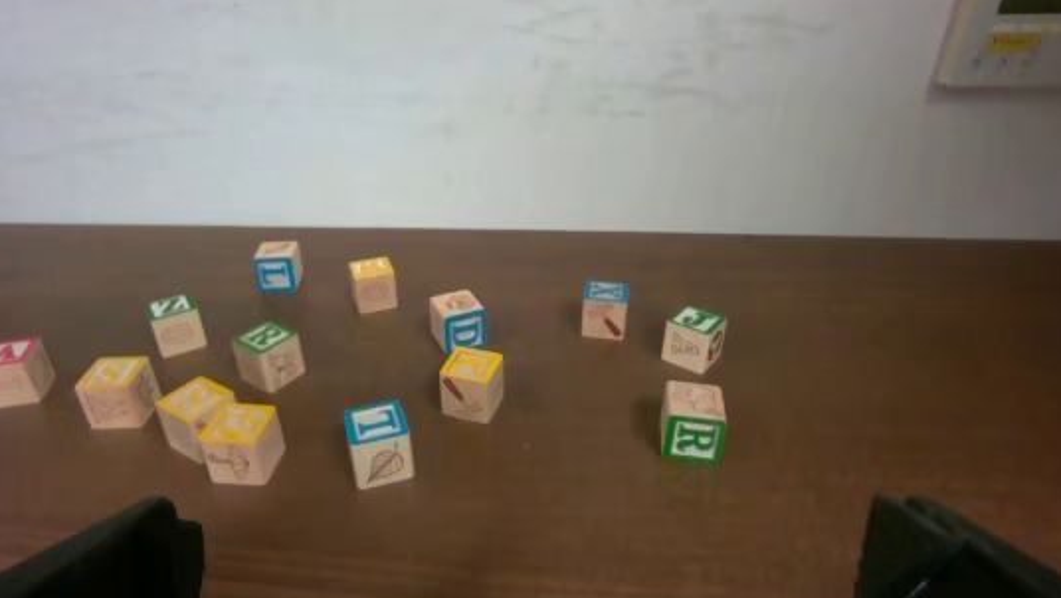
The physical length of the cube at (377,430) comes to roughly 4 cm.
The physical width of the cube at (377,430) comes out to 3 cm.
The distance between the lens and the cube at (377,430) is 33 cm.
